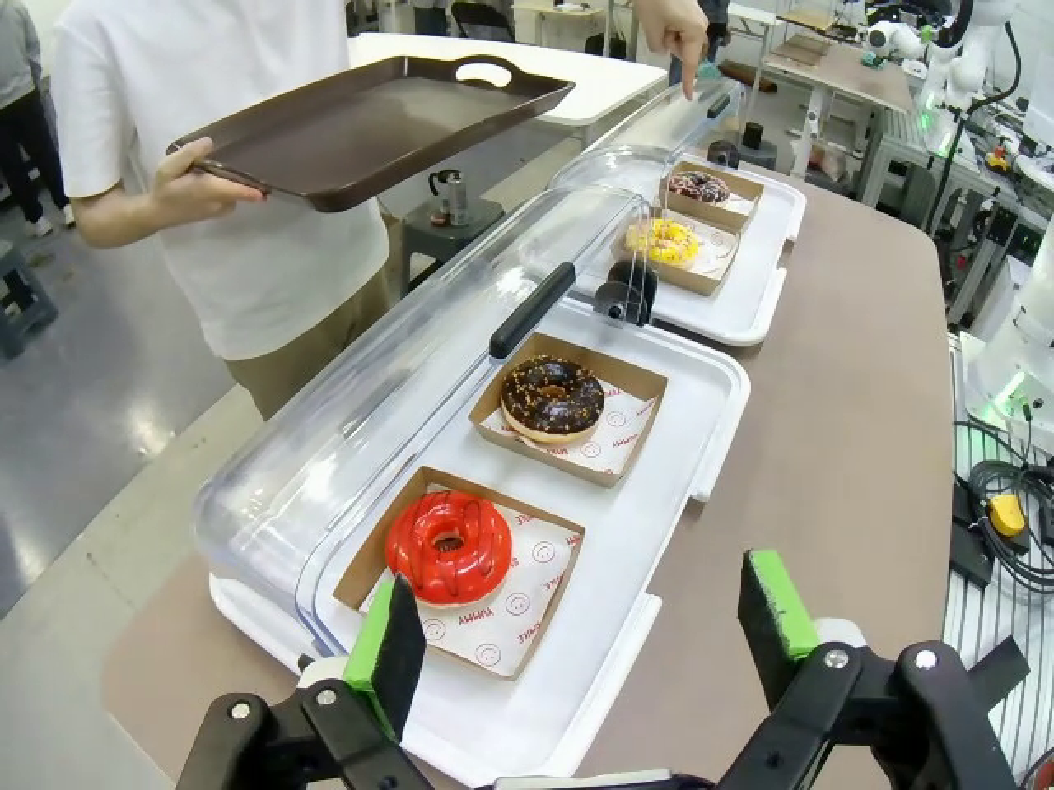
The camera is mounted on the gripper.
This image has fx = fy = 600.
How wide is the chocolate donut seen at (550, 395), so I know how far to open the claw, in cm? 9.1 cm
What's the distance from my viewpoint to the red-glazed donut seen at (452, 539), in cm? 42.9 cm
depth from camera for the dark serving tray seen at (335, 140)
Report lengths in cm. 53.4 cm
